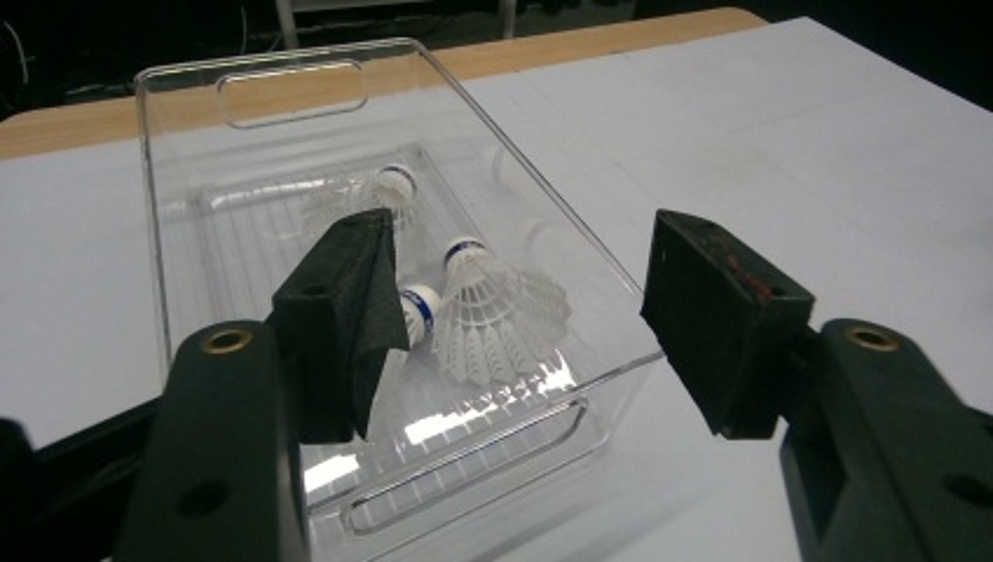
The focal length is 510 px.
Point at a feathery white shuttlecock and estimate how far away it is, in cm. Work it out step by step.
Pixel: (504, 310)
Endpoints: (441, 305), (566, 323)
Apparent size = √((566 − 441)² + (323 − 305)²) = 126 px
Actual size ≈ 6.2 cm
Depth = focal length × actual size ÷ apparent size = 510 × 6.2 ÷ 126 = 25.1 cm
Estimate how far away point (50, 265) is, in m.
0.27
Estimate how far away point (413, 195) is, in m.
0.30
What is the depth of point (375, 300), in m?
0.10
